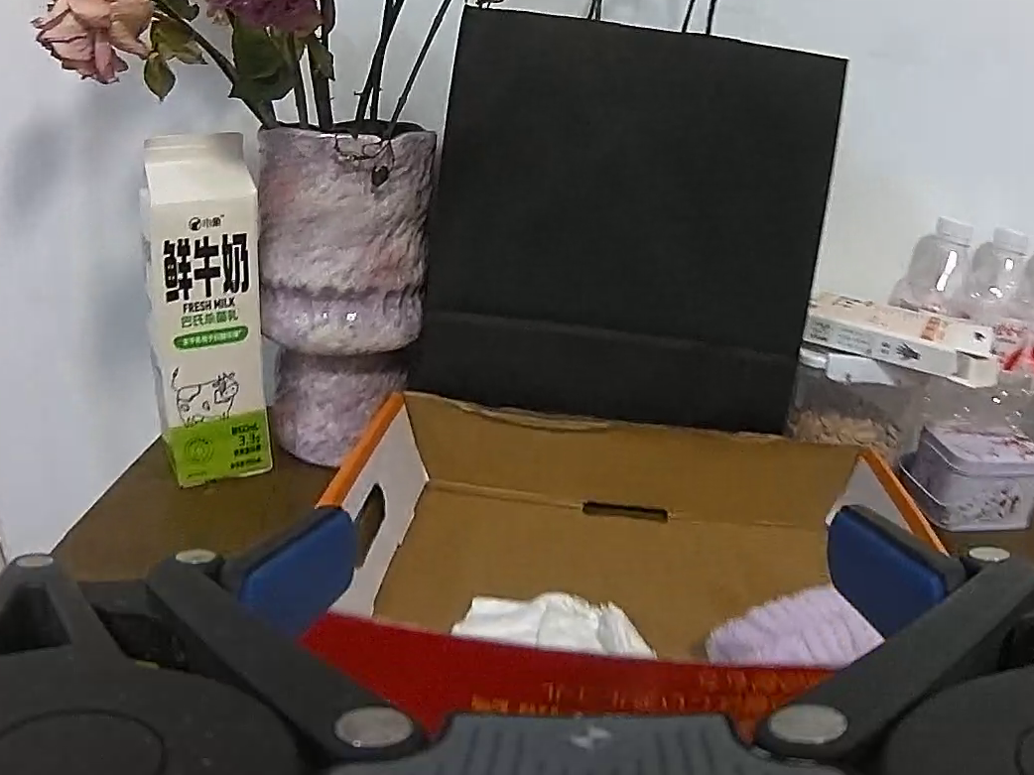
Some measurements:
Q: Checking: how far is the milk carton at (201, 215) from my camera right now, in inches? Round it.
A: 16 inches
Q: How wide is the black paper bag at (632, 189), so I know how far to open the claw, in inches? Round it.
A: 10 inches
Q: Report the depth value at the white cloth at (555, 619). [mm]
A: 369 millimetres
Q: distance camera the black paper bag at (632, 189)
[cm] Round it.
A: 47 centimetres
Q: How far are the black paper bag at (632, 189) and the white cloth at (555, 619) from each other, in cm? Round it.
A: 27 centimetres
